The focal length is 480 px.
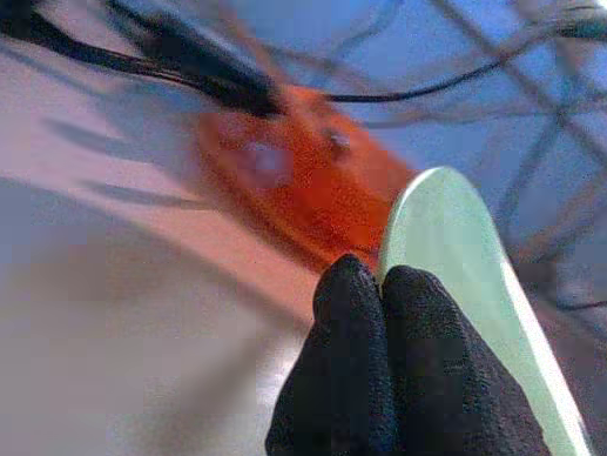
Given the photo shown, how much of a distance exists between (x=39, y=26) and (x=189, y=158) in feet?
0.40

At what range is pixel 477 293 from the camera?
186mm

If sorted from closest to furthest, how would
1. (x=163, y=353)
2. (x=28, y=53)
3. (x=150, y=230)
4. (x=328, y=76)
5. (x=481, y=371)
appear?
(x=481, y=371) → (x=163, y=353) → (x=150, y=230) → (x=28, y=53) → (x=328, y=76)

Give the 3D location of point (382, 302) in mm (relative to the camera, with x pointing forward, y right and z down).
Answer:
(85, 14, 14)

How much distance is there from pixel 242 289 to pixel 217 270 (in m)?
0.01

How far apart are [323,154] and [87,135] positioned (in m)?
0.14

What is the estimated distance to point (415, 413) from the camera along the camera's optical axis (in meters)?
0.06

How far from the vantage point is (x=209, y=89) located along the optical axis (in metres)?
0.40

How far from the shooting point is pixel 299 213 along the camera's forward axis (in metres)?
0.34

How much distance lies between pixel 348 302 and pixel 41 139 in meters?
0.21

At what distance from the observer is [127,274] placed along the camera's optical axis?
0.19 meters

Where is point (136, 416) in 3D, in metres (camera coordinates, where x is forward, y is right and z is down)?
(0.143, -0.049, 0.056)

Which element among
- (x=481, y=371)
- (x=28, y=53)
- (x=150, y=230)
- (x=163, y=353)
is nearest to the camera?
(x=481, y=371)

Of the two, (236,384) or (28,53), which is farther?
(28,53)

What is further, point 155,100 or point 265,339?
point 155,100

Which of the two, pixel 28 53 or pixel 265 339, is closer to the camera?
pixel 265 339

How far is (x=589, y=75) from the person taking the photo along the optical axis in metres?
0.50

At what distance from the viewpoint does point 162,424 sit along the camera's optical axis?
146mm

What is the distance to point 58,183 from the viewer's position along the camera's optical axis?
0.703 feet

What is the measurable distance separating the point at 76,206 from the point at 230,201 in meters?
0.10

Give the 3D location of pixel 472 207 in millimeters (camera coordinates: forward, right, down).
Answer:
(201, 73, -9)

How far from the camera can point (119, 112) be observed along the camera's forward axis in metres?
0.30

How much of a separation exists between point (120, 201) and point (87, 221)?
0.03 meters
